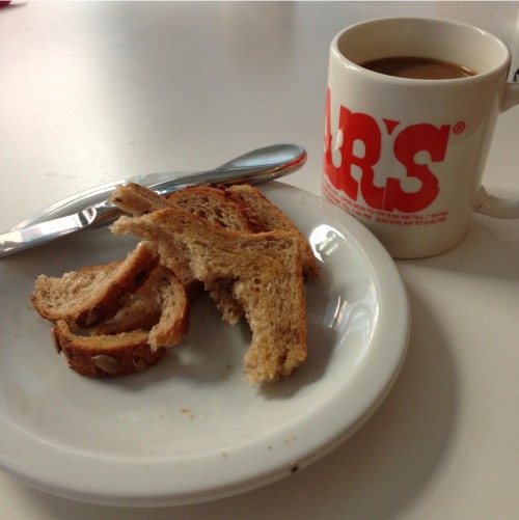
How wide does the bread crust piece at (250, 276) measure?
A gripper closing on the bread crust piece at (250, 276) needs an opening of about 0.038 m.
